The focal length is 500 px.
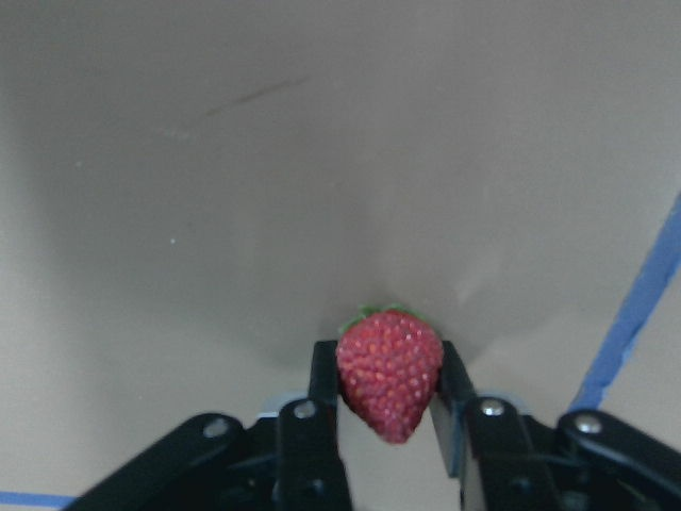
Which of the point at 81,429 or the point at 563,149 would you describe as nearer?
the point at 563,149

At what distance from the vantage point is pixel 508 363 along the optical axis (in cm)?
15.7

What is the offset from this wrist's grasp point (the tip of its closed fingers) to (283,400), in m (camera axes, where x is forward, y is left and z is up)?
(0.003, 0.033, -0.009)

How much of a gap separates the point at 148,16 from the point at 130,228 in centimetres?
5.3

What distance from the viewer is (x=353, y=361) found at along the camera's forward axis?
133 mm

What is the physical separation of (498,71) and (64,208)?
0.361ft

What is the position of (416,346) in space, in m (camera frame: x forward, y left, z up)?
(0.133, -0.018, -0.025)

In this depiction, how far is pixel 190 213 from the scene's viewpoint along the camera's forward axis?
0.417 ft

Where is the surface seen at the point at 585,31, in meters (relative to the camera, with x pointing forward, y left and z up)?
(0.102, -0.049, 0.046)

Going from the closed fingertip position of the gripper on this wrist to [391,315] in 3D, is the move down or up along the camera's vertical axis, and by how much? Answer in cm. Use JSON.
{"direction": "up", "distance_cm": 2.2}

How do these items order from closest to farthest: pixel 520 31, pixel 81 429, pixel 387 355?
pixel 520 31, pixel 387 355, pixel 81 429

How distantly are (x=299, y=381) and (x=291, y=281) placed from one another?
4.1 centimetres

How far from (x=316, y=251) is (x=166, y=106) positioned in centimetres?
5.1

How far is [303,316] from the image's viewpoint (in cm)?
14.6

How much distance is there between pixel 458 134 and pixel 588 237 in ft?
0.154

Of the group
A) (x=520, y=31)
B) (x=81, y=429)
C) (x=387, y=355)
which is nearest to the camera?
(x=520, y=31)

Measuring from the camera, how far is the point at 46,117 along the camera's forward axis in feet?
0.372

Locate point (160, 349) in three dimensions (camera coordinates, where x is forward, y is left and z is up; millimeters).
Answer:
(155, 59, -30)

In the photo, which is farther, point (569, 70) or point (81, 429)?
point (81, 429)

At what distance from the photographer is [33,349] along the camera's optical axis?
15.5 centimetres

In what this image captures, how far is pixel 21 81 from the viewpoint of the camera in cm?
10.9

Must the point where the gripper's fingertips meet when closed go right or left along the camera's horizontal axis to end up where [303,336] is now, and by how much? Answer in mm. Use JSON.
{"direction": "left", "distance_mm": 25}

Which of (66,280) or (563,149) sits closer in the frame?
(563,149)

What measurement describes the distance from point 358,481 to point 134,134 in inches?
5.90

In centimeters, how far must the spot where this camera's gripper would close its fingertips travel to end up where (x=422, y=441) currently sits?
3.8

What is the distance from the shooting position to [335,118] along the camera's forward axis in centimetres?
11.3

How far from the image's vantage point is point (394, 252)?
0.133 meters
